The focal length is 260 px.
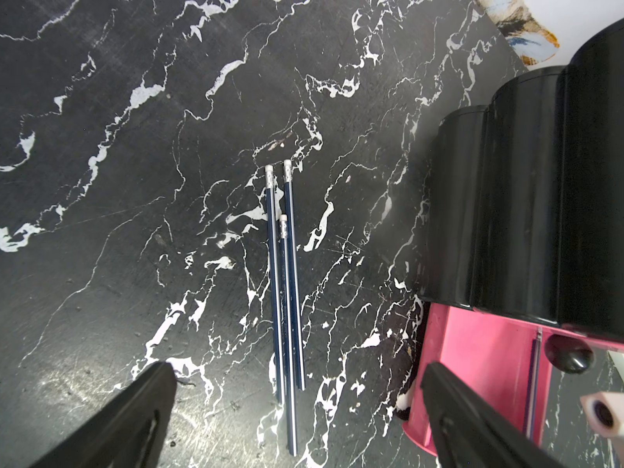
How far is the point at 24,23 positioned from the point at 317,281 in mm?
277

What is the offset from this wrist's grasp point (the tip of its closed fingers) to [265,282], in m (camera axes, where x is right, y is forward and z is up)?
(-0.036, 0.127, 0.010)

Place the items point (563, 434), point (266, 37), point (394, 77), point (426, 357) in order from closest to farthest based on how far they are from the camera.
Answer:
point (266, 37) < point (426, 357) < point (394, 77) < point (563, 434)

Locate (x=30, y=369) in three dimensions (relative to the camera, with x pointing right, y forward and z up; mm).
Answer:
(-177, 157, -80)

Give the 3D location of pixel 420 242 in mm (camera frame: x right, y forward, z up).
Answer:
(121, 301, -9)

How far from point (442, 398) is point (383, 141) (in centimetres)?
24.9

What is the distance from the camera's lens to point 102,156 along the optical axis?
180mm

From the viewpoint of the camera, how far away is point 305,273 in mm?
239

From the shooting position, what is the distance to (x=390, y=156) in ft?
0.956

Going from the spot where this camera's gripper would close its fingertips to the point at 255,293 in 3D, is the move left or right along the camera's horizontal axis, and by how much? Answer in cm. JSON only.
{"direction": "left", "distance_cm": 4.4}

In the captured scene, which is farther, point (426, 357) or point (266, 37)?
point (426, 357)

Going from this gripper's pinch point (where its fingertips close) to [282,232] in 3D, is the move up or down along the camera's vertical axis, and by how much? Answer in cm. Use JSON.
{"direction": "up", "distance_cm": 5.0}

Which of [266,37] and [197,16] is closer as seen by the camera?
[197,16]

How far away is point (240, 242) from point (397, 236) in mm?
167

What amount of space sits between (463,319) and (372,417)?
13.6cm

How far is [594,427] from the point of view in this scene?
0.266 m

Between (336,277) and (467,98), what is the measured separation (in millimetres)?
293

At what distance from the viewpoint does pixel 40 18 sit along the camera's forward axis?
0.171 meters

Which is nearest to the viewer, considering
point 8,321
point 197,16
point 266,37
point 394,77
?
point 8,321

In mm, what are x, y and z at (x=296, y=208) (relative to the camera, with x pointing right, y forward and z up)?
(-15, 240, 22)

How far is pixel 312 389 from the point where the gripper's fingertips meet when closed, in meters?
0.160

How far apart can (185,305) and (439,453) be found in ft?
0.576

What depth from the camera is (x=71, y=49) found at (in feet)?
0.580

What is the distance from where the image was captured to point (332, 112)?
0.264 m

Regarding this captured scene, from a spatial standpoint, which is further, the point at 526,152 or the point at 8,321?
the point at 526,152

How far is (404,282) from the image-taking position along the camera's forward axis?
0.939ft

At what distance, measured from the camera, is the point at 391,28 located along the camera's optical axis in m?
0.307
